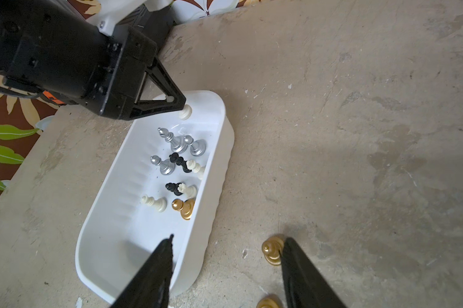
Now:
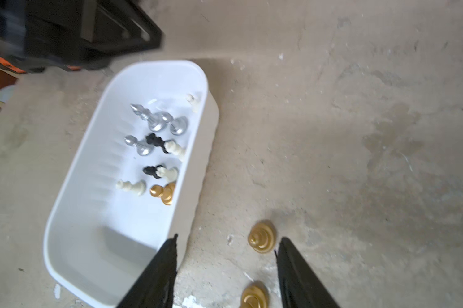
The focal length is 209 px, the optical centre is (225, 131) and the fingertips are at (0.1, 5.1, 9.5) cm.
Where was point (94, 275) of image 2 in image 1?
[118, 283]
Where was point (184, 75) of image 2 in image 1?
[205, 103]
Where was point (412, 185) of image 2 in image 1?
[417, 199]
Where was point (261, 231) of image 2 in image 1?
[275, 244]
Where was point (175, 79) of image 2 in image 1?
[196, 107]
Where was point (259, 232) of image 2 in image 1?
[272, 244]
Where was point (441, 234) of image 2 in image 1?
[449, 246]
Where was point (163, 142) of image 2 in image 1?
[184, 161]
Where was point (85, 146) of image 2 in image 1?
[115, 166]
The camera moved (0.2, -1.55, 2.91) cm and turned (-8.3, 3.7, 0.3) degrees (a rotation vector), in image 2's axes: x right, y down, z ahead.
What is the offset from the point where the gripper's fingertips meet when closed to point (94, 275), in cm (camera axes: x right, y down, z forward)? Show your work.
Match in image 1: (118, 283)
Lens distortion: small
Without the rotation = (118, 283) rotated by (8.3, -3.7, -0.3) degrees = (112, 246)
Disparity in y = 246 − 275 = -29 px
Pixels from centre = 246 − 131 = 115 px
Depth = (focal length × move down − pixels from centre × move ahead) ÷ disparity = (209 × (-1.55) − 115 × 2.91) ÷ (-29) = (-323.95 − 334.65) ÷ (-29) = -658.6 ÷ (-29) = 22.7 cm
Right of the camera ≈ -14.2 cm
Down from the camera ≈ 14.7 cm
From the fingertips = (right, down, depth) − fingertips = (-14.2, 14.7, 22.7) − (0.1, 5.1, 9.5) = (-14.3, 9.6, 13.2) cm
Between the fingers? no
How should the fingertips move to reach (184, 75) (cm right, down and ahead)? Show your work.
Match in image 1: (205, 103)
Lens distortion: small
Without the rotation = (205, 103) rotated by (8.3, -3.7, -0.3) degrees = (190, 71)
Disparity in x = 190 − 184 = 6 px, too small to triangulate
Depth by eye ≈ 26.8 cm
Right of the camera ≈ -5.2 cm
Down from the camera ≈ -6.6 cm
From the fingertips = (right, down, depth) − fingertips = (-5.2, -6.6, 26.8) − (0.1, 5.1, 9.5) = (-5.3, -11.7, 17.3) cm
Between the fingers? no
